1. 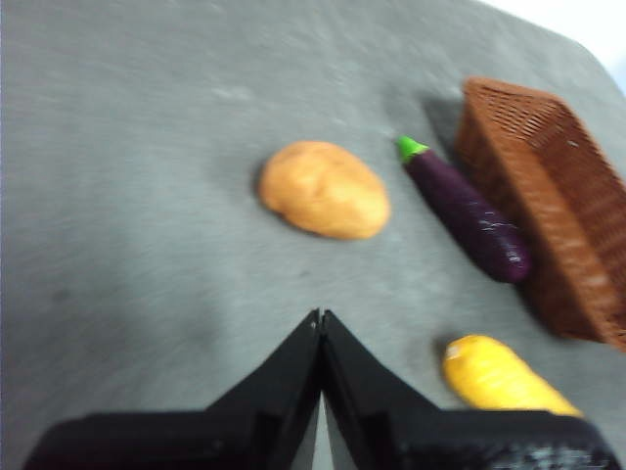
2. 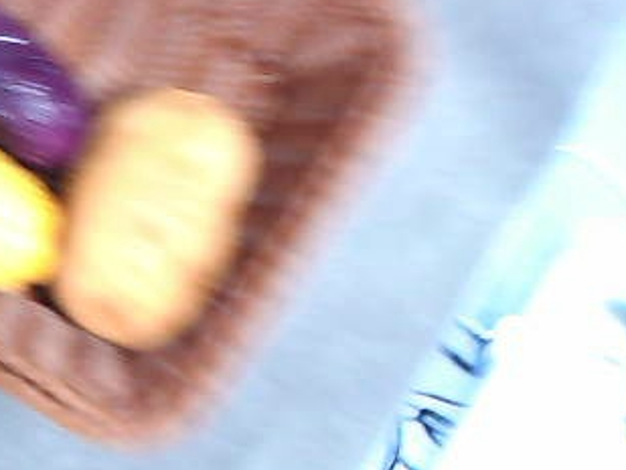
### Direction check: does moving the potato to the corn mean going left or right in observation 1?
Right.

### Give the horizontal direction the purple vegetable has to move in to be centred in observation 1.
Left.

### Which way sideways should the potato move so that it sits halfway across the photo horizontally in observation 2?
Right.

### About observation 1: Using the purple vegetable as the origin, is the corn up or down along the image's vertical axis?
Down.

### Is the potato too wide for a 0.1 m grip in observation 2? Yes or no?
No.

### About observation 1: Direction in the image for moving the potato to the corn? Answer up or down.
Down.

